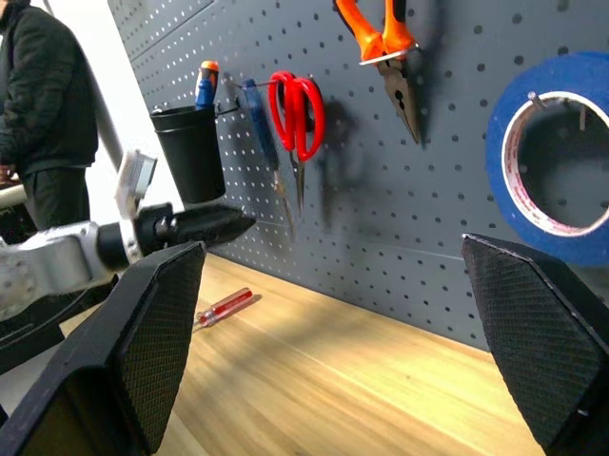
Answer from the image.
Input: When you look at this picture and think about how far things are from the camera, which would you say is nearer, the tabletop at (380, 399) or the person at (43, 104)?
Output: The tabletop is nearer.
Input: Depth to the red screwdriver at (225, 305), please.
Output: Maybe 56.6cm.
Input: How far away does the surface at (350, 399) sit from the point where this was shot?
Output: Close to 35.3cm.
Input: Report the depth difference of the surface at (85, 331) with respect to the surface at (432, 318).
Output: Looks like -34.1cm.
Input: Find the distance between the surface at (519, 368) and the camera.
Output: About 7.8cm from the camera.
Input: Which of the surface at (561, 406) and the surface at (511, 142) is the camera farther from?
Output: The more distant is the surface at (511, 142).
